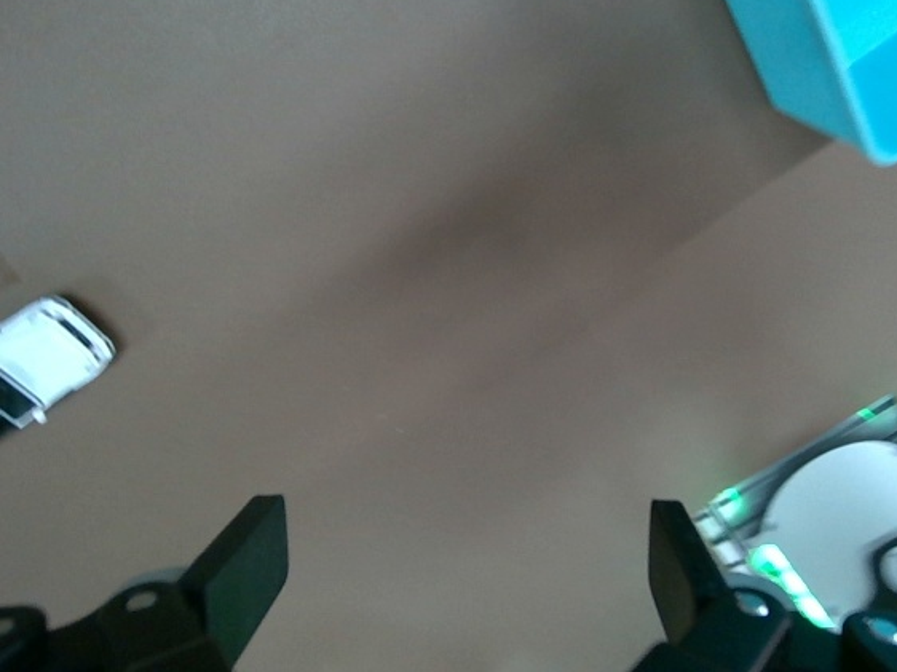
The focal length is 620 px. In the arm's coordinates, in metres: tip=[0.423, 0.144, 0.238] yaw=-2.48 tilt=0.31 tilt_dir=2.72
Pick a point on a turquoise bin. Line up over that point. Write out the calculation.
Turquoise bin: pixel (878, 13)
Where the gripper would land: (434, 240)
Gap right in the image ≈ 0.277 m
Gap up in the image ≈ 0.131 m
Image right, in the arm's axes = (cos(yaw), sin(yaw)) = (cos(-2.48), sin(-2.48)) = (-0.789, -0.614)
Image up, in the arm's axes = (-sin(yaw), cos(yaw)) = (0.614, -0.789)
Move = gap right · image right + gap up · image up = 0.277 · (-0.789, -0.614) + 0.131 · (0.614, -0.789) = (-0.138, -0.273) m
New position = tip + move = (0.423, 0.144) + (-0.138, -0.273) = (0.285, -0.129) m
Length of the move = √((-0.138)² + (-0.273)²) = 0.306 m
Lined up to begin with (within 0.02 m)? 0.306 ≥ 0.02, so no
